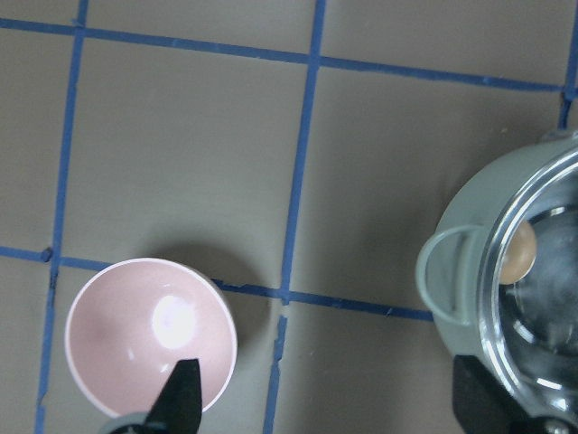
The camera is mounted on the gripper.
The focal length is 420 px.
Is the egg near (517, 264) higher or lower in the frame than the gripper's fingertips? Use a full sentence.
The egg near (517, 264) is higher in the frame.
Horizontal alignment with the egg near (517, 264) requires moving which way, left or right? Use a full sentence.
To bring the tool in line with the egg near (517, 264), nudge it right.
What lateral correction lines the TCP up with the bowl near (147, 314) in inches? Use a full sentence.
The TCP must translate sideways to align with the bowl near (147, 314), by 6.2 inches to the left.
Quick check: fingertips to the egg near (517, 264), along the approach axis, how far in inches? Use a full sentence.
Ignoring sideways offset, the egg near (517, 264) is ahead of the fingertips along the gripper's pointing direction by 7.5 inches.
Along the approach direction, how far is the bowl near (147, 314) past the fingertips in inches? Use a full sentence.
The approach depth from the fingertips to the bowl near (147, 314) is about 10.2 inches.
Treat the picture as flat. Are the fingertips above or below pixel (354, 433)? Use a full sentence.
In the picture, the fingertips are above pixel (354, 433).
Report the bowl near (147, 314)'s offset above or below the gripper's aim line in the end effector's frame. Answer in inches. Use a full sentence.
The up/down move of the end effector in its own frame that lines it up with the bowl near (147, 314) is 2.6 inches down.
